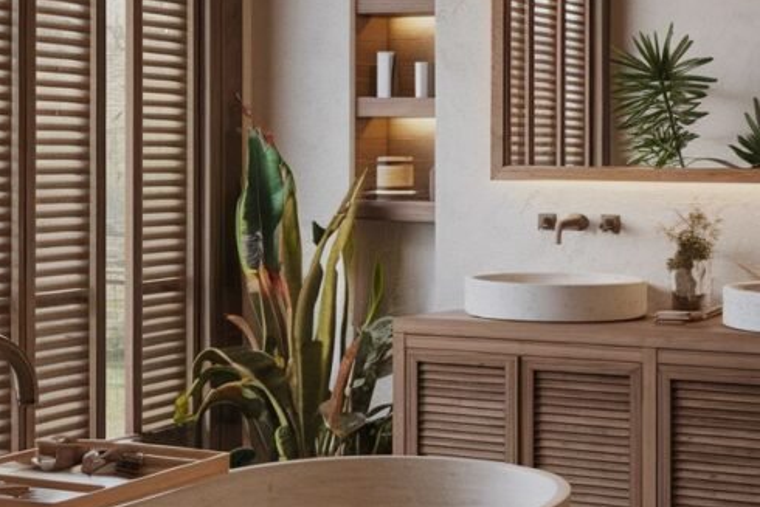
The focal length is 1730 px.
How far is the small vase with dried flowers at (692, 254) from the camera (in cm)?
498.4
